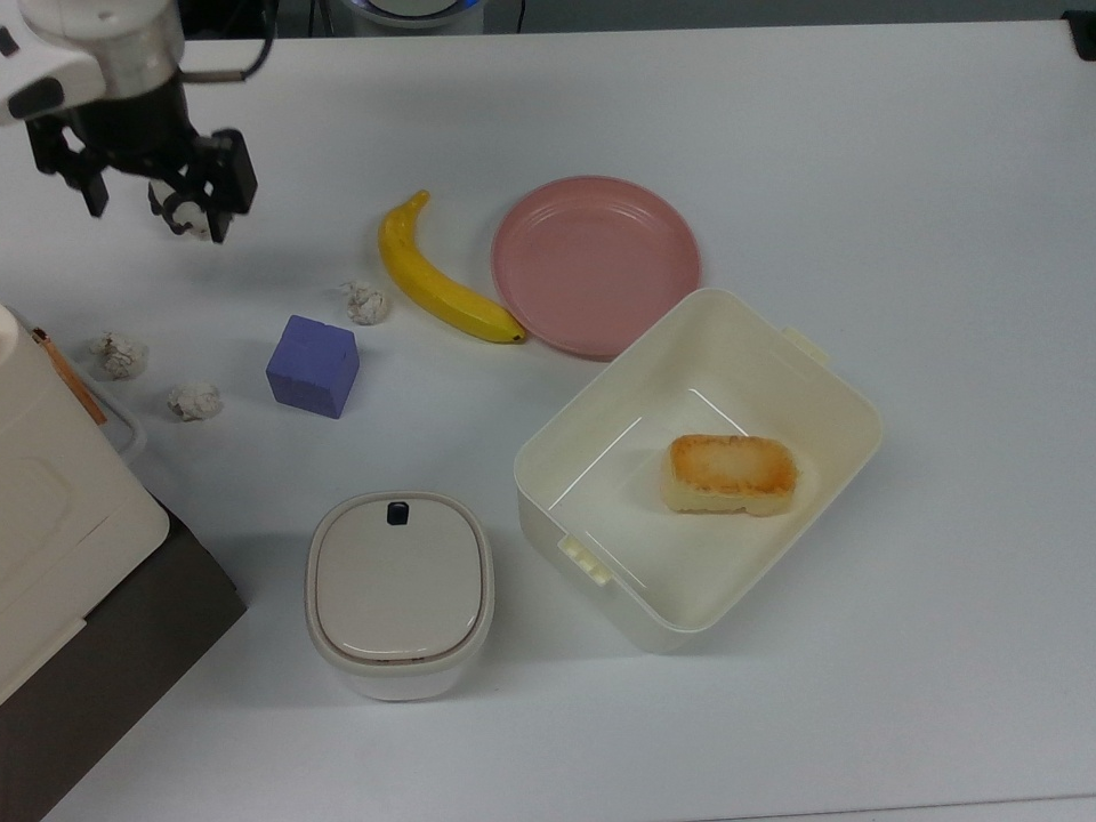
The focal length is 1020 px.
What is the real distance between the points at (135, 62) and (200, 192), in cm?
13.8
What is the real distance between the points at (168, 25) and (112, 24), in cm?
4.1
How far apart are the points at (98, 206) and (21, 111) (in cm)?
18.3
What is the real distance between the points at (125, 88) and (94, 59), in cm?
2.8
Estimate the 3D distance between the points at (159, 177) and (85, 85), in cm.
12.8
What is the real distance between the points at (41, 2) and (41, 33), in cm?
2.2
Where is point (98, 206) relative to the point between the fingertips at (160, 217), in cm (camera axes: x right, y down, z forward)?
-4.3, -0.7, -1.0
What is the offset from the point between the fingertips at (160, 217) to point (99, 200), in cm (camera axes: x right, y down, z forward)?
-4.3, -1.1, -0.9
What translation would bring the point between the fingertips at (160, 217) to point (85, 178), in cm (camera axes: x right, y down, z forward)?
-3.8, -1.9, -4.7
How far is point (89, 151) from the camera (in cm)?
71.6
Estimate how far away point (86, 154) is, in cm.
71.4
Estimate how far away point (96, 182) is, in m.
0.75
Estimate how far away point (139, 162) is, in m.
0.69
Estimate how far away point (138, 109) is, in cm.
62.8
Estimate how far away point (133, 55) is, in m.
0.59
